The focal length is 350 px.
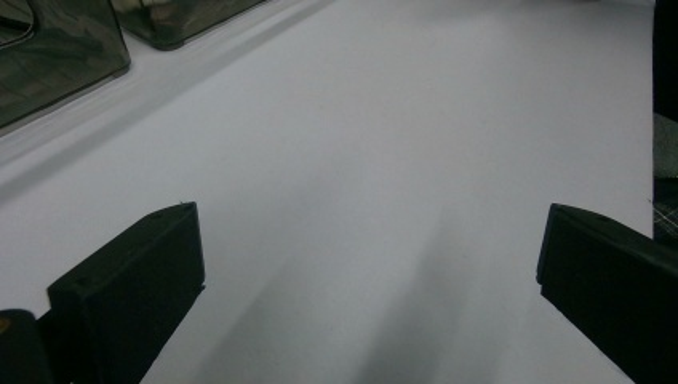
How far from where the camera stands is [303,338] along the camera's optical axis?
0.378ft

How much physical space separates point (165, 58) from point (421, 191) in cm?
15.5

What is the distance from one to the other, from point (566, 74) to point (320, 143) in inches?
7.85

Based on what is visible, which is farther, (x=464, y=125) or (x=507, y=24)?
(x=507, y=24)

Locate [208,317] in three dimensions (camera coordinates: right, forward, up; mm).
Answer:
(-43, 115, -42)

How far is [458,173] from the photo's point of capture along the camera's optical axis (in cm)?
17.2

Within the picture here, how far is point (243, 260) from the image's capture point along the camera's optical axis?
5.05 inches

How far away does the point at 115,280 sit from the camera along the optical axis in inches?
2.22

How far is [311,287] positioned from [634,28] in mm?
389

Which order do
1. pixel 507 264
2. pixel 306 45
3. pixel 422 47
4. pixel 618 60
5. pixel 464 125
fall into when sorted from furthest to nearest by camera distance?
pixel 618 60 → pixel 422 47 → pixel 306 45 → pixel 464 125 → pixel 507 264

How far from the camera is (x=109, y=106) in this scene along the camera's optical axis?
0.163m

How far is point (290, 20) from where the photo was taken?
23.4cm

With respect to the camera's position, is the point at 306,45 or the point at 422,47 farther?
the point at 422,47

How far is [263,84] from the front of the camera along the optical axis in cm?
19.0

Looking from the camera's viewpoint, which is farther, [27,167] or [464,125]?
[464,125]

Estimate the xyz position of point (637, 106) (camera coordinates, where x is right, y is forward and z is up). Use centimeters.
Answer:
(20.5, 23.5, 5.8)

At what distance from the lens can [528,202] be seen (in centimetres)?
16.8

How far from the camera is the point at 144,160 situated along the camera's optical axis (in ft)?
0.485

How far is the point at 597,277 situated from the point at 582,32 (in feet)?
1.027

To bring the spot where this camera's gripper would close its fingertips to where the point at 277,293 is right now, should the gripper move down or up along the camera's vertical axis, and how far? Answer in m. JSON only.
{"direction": "down", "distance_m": 0.030}

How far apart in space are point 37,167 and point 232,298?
9.8 cm

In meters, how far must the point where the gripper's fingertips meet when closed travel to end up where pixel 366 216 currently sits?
0.036

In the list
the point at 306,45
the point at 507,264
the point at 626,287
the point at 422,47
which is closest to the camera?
the point at 626,287

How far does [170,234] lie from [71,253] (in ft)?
0.251

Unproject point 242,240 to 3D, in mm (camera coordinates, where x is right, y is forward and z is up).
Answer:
(-36, 133, -19)

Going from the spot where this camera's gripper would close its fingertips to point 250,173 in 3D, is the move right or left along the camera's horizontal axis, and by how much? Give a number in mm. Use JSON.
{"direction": "left", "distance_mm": 49}

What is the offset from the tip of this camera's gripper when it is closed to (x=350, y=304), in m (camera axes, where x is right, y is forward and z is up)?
(-0.006, 0.012, -0.034)
